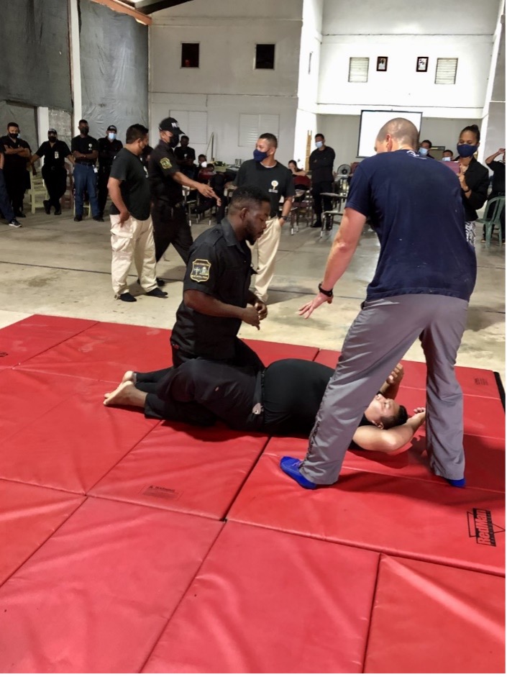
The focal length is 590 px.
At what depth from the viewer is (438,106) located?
1759cm

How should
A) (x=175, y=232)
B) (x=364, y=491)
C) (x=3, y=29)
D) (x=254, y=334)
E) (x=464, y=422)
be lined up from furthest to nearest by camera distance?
(x=3, y=29) → (x=175, y=232) → (x=254, y=334) → (x=464, y=422) → (x=364, y=491)

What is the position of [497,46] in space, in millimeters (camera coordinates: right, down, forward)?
(6414, -7682, 15477)

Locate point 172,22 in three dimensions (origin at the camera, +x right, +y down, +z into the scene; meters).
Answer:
(-2.25, -8.81, 16.42)

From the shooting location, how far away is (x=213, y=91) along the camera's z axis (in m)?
16.7

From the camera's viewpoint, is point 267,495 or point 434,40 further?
point 434,40

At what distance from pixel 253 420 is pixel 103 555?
1077mm

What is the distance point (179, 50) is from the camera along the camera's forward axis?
54.6ft

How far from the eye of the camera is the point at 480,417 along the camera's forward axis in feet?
10.9

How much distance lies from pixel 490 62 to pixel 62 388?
57.4ft

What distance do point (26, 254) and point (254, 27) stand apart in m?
11.5

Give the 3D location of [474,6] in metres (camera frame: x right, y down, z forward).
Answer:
(6.20, -9.32, 16.53)

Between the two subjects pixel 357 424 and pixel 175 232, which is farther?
pixel 175 232

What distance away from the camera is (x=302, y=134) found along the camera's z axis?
17.4m

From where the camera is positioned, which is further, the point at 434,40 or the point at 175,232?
the point at 434,40

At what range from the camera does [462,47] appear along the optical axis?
666 inches

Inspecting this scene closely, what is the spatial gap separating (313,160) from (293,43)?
20.2ft

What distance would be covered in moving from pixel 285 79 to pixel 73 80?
5734 millimetres

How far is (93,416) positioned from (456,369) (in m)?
2.47

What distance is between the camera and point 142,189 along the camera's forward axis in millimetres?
5355

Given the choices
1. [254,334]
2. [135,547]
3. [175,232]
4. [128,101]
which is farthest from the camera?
[128,101]

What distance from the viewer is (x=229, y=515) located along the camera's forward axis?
7.63ft

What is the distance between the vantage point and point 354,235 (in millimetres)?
2400
